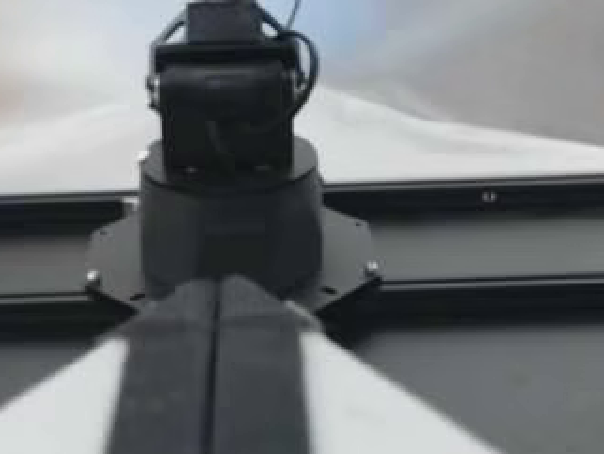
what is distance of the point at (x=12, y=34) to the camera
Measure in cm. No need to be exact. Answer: about 94 centimetres
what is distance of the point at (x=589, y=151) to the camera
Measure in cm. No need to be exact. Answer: about 105 centimetres
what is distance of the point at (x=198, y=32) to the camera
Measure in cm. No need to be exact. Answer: about 73 centimetres
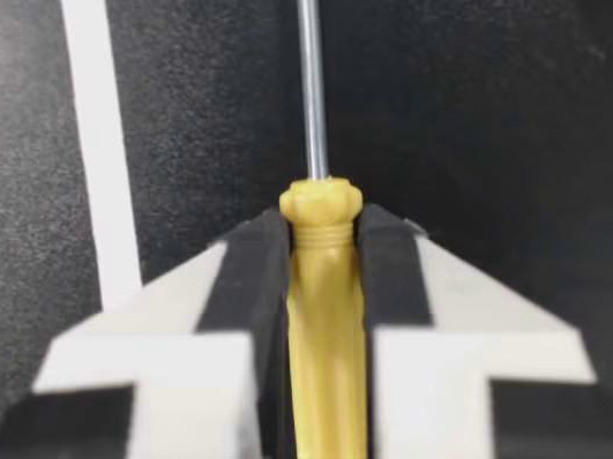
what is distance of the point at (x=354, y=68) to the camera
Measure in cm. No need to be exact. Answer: about 16 centimetres
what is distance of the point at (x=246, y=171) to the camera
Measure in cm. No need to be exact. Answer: about 16 centimetres
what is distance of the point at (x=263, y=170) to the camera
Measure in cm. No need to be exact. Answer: about 16 centimetres
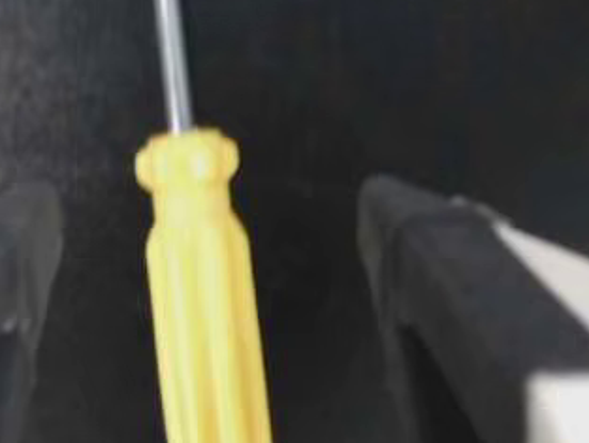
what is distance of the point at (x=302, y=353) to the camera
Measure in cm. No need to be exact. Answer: about 22 centimetres
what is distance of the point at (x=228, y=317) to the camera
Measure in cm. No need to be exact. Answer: about 20 centimetres
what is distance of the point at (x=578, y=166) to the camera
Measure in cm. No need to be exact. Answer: about 22 centimetres
